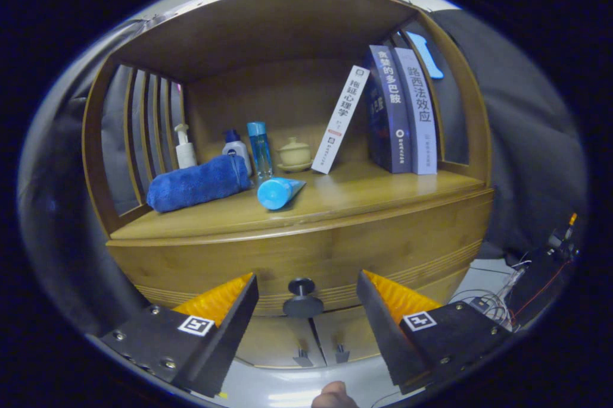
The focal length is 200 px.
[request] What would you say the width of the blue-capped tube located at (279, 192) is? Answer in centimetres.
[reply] 3.6 cm.
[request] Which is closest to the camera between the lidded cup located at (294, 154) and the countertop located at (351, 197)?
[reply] The countertop.
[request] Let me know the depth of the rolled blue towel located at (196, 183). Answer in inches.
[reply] 9.9 in.
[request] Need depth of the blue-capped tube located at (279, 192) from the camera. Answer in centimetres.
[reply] 18.3 cm.
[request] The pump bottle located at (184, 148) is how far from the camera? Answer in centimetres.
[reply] 37.2 cm.
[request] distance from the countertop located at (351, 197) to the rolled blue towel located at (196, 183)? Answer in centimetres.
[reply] 21.5 cm.
